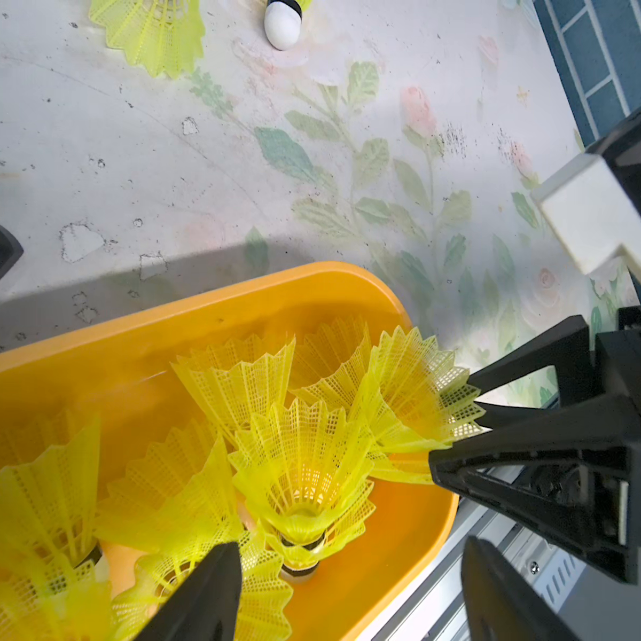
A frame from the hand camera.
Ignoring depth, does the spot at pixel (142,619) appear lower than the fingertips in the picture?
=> Yes.
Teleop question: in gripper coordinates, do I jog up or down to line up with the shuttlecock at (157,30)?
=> Up.
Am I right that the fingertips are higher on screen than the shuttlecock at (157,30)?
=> No.
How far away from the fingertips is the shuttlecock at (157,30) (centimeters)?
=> About 29.6 cm.
